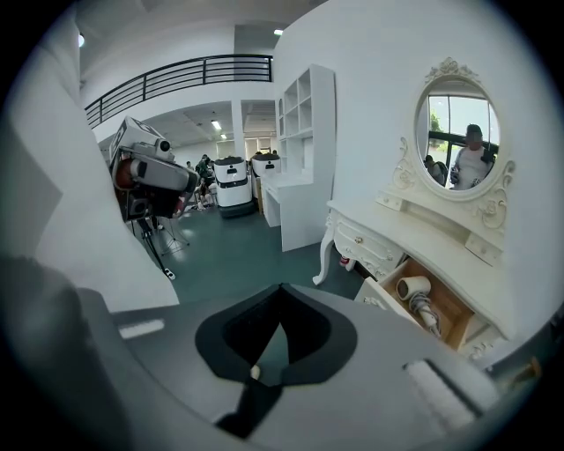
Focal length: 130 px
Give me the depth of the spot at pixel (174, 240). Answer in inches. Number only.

71.5

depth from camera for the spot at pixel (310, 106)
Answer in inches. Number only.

43.6

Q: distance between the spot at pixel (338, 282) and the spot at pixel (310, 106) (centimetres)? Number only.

176.8

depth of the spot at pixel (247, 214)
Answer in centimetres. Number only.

253.2

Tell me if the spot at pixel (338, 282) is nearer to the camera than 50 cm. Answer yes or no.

no

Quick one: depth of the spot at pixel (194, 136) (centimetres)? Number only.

358.7

